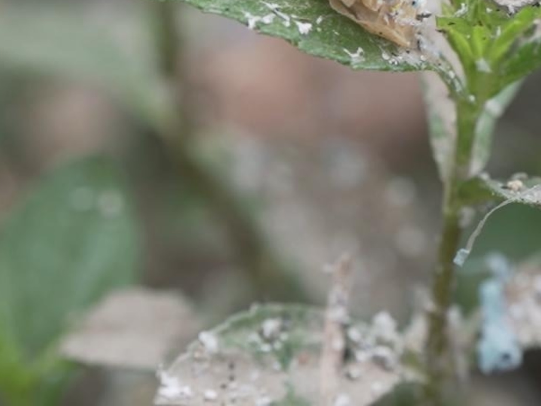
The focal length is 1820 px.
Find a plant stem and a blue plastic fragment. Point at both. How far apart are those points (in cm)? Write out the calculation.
Plant stem: at (184, 125), depth ≈ 20.4 cm
Blue plastic fragment: at (497, 323), depth ≈ 15.9 cm
Gap across the image ≈ 3.4 cm
Depth gap = 20.4 - 15.9 = 4.5 cm
Total distance = √(gap across the image² + depth gap²) = √(3.4² + 4.5²) = 5.6 cm
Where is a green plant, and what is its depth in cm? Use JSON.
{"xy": [484, 60], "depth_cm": 14.5}
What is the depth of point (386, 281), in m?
0.189
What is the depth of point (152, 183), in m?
0.244
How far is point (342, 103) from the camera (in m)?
0.264
